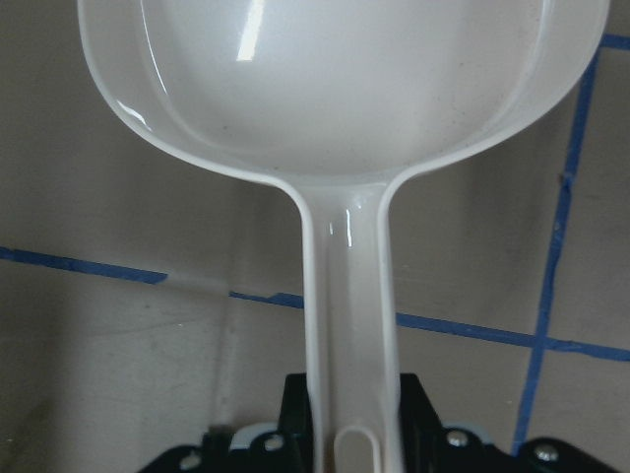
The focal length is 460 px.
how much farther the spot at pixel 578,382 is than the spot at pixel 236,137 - 5.2 in.
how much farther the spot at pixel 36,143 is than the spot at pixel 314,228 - 8.2 in.
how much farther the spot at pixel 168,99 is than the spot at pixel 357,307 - 2.7 in.
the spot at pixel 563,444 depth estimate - 4.2 in.
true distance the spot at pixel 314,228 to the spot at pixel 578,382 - 12.2 in.
